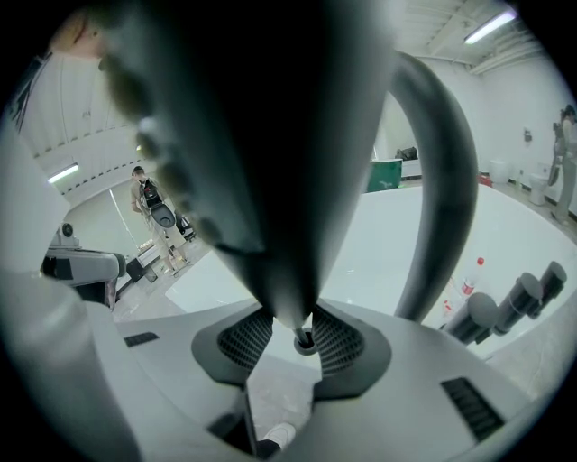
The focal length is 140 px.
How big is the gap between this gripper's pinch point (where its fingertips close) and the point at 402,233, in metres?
0.861

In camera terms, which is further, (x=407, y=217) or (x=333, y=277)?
(x=333, y=277)

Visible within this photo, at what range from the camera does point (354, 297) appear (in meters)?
0.682

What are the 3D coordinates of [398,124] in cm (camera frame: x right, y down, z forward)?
(250.4, -243.0, 217.0)

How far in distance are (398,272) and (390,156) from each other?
3290 millimetres

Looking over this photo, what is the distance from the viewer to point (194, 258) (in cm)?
229.0

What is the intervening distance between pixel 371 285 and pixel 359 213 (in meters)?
0.435

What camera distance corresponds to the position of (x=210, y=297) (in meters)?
0.425

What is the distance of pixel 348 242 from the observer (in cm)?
81.9

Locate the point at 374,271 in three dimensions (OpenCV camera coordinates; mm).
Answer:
(534, 264, 769)

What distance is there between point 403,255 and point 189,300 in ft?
3.632

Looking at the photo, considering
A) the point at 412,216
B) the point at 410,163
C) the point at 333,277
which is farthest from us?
the point at 410,163

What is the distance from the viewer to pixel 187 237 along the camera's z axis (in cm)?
378.0

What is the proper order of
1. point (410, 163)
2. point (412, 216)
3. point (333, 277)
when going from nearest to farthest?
1. point (412, 216)
2. point (333, 277)
3. point (410, 163)

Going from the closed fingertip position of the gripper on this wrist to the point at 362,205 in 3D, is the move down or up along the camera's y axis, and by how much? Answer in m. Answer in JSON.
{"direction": "up", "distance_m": 0.195}

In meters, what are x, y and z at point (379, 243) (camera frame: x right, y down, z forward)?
(0.534, 0.081, 0.736)

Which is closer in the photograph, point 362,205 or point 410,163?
point 362,205

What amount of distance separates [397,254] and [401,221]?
209 mm

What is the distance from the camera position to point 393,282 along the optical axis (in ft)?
2.138

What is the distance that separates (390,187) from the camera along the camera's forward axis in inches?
93.95

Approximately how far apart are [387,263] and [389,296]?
21.9cm

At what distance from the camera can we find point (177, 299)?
409 mm

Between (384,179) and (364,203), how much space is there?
2343mm

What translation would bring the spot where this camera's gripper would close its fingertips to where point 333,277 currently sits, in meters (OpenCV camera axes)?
(0.287, 0.262, 0.744)

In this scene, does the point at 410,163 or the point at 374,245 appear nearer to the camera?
the point at 374,245

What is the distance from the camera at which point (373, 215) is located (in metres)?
0.713
